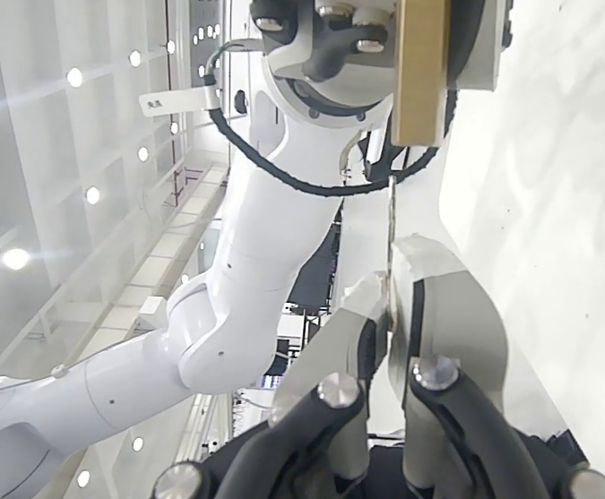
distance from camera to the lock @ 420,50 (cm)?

about 8.6 cm

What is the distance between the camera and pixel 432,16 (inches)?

about 3.3 in

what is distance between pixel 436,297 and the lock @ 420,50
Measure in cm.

about 5.3 cm

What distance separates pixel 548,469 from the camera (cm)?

about 6.8 cm

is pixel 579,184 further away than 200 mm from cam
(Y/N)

Y

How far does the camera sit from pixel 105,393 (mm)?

about 462 mm

